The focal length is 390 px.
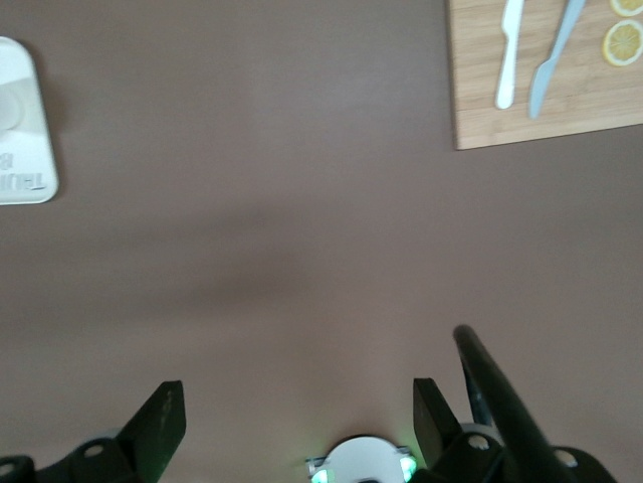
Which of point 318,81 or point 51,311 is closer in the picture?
point 318,81

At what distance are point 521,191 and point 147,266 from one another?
59.1cm

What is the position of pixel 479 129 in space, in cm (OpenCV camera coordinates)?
(22.6, -16.5, 56.1)

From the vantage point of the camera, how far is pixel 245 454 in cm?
69.0

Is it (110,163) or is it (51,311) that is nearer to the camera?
(110,163)

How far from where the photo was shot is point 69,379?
2.111 ft

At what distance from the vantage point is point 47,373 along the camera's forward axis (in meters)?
0.639

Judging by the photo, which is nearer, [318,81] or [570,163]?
[318,81]

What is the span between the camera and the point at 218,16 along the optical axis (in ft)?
1.718

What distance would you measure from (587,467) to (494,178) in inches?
21.96

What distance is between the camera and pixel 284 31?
0.531 meters

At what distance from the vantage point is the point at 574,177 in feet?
1.949

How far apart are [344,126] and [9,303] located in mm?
590

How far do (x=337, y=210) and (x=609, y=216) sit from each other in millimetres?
434

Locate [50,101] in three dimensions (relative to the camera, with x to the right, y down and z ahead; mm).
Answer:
(-384, -199, 541)

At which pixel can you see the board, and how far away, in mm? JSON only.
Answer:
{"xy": [482, 112], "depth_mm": 554}

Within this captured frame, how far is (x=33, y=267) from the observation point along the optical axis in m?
0.595

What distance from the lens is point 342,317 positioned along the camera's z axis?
2.083 feet
